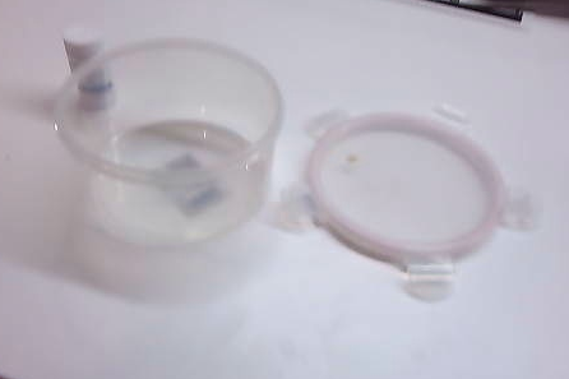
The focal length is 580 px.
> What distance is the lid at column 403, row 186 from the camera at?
The lid at column 403, row 186 sits about 18.3 inches away.
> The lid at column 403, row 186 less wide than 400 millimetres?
Yes
